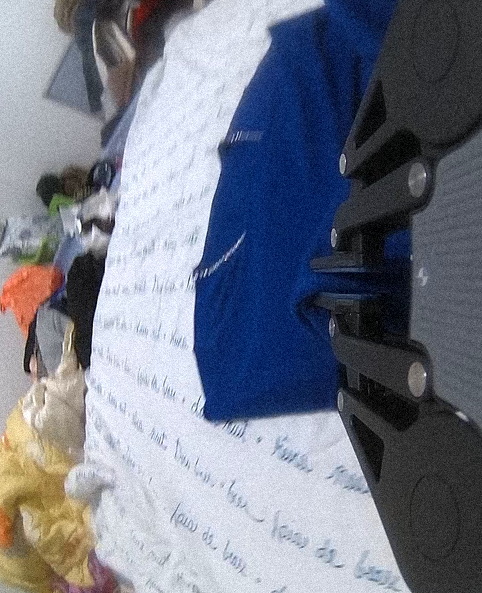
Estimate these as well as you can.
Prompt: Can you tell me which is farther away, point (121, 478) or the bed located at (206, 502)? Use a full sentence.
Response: Of point (121, 478) and the bed located at (206, 502), the one with the larger depth is point (121, 478).

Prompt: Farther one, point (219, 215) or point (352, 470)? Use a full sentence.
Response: Comparing how far point (219, 215) and point (352, 470) are from the camera, the farther is point (219, 215).

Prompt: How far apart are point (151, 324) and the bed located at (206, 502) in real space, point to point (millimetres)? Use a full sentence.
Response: The Euclidean distance from point (151, 324) to the bed located at (206, 502) measures 263 millimetres.

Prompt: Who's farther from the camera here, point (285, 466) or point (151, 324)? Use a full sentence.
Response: Ranking point (285, 466) and point (151, 324) by depth, the farther comes out as point (151, 324).

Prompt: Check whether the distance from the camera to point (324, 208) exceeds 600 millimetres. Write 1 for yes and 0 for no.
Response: 0

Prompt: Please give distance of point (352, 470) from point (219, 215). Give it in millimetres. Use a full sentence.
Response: Between point (352, 470) and point (219, 215), the distance is 300 millimetres.

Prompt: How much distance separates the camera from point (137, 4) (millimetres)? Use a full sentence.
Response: Point (137, 4) appears at a camera distance of 1241 millimetres.

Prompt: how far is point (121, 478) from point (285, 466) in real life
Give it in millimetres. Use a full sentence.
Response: A straight line from point (285, 466) to point (121, 478) would be 312 millimetres long.

